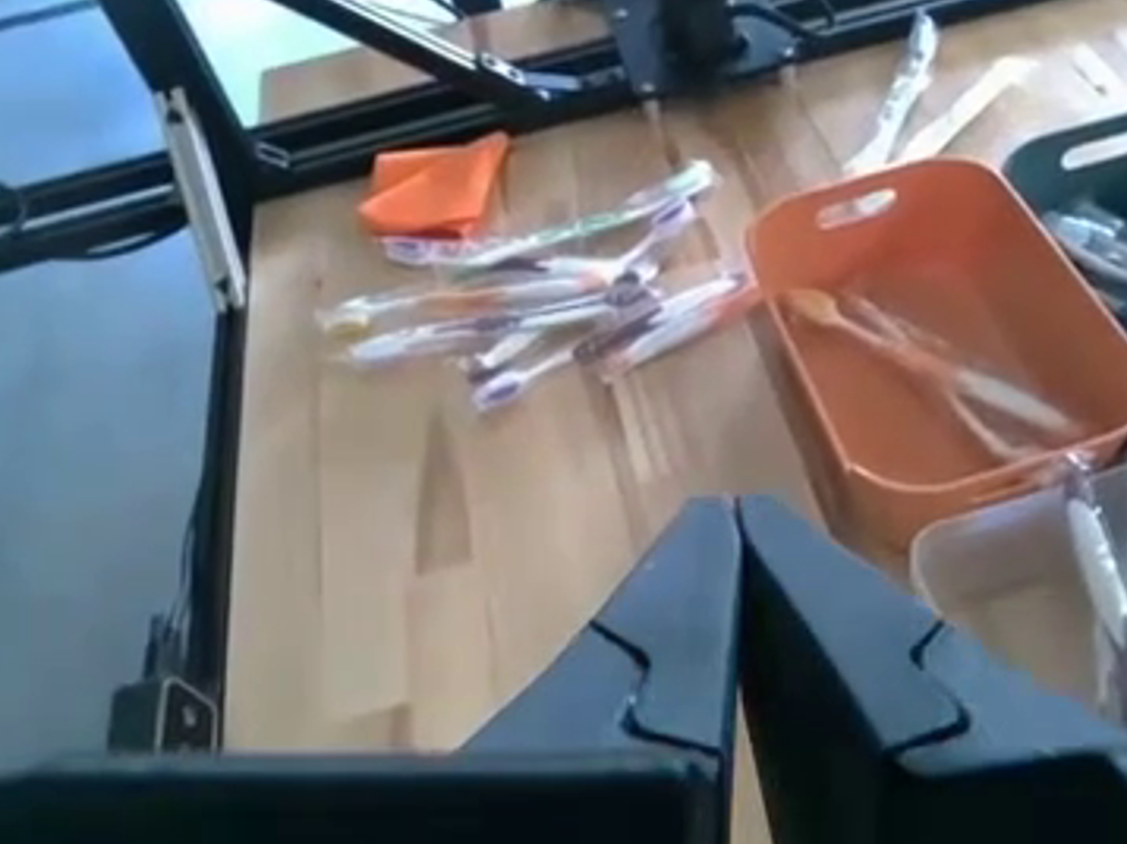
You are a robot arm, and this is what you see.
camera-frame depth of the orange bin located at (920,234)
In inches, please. Depth: 23.6 in.
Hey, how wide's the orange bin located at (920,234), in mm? Close to 152 mm.
